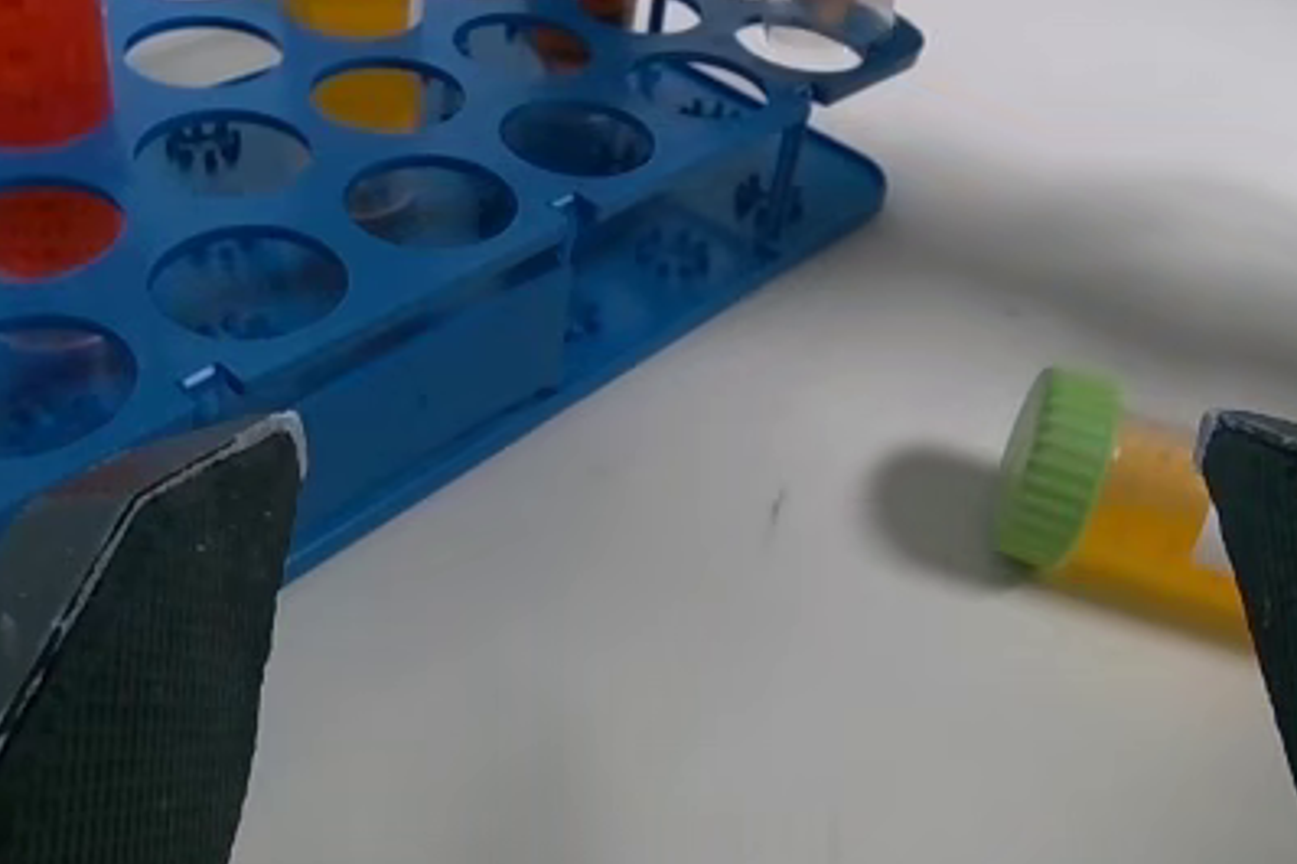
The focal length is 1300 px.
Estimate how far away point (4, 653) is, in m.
0.064
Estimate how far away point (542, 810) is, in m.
0.176
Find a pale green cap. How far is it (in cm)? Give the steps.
Pixel: (1060, 454)
Edges: (1022, 562), (1085, 374)
Span in pixels = √((1085 − 1022)² + (562 − 374)²) = 198 px
Actual span ≈ 3.4 cm
Distance = focal length × actual span / span in pixels = 1300 × 3.4 / 198 = 22.3 cm
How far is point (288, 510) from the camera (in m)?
0.098
